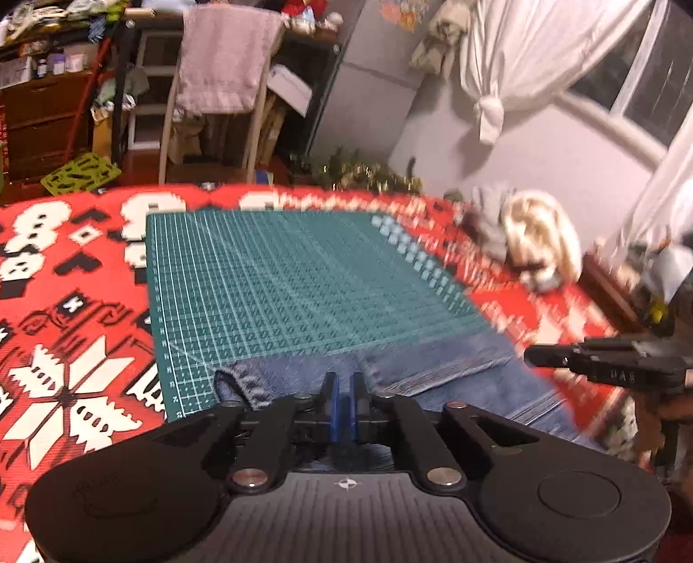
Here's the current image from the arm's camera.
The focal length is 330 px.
The point at x=121, y=417 is how far from the camera? No need to be exact. Reply in plain English.

I'd say 14 cm.

Guess how far the point at x=456, y=60 is from the lens. No need to be exact. Reply in plain English.

Depth: 135 cm.

Checking: how far is the point at x=225, y=413 from my camera right now? No need to be exact. Reply in plain English.

Looks like 9 cm.

Measured from the camera, is the point at x=433, y=361 farther than the point at x=363, y=32?

no

checking depth order, the point at x=121, y=225 or the point at x=156, y=142 nearer the camera? Reply in plain English.

The point at x=121, y=225 is in front.

Not the pixel distance, the real one: how far is the point at x=363, y=32 from the point at x=156, y=142? No need to be exact. Reply in plain English.

My estimate is 116 cm.

